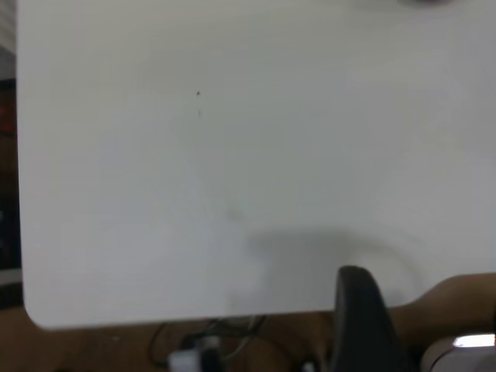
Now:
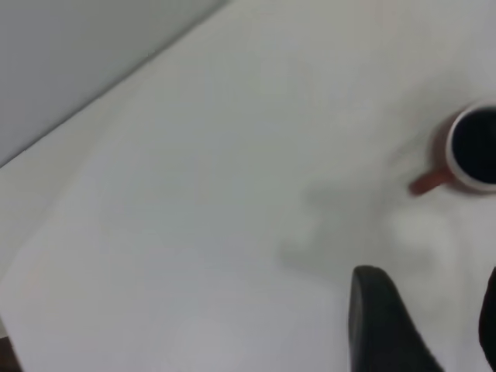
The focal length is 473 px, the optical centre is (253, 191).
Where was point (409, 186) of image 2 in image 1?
out of view
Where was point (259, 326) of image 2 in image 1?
[313, 67]
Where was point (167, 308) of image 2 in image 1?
[213, 12]
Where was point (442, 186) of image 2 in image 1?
out of view
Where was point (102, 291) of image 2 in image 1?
out of view
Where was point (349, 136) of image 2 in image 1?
out of view
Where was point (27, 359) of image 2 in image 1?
[25, 14]
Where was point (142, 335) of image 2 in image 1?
[173, 31]
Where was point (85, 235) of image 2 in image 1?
out of view
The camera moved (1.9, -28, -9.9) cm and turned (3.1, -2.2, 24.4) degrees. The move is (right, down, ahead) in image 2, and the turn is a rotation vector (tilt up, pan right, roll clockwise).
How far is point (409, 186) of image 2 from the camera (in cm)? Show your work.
Same point in image 1: out of view, so can't triangulate
Depth ~ 54.2 cm
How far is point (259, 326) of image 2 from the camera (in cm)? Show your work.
Same point in image 1: (313, 67)
Lens distortion: small
Corrected for the turn = (313, 67) rotated by (-3.1, 2.2, -24.4) degrees = (279, 76)
Shift in y = 76 - 326 = -250 px
Pixels from centre = 76 - 191 = -115 px
Depth = (focal length * move down - pixels from centre * move ahead) / shift = (473 * (-28) - (-115) * (-9.9)) / (-250) = (-13244 - 1138.5) / (-250) = -14382.5 / (-250) = 57.5 cm
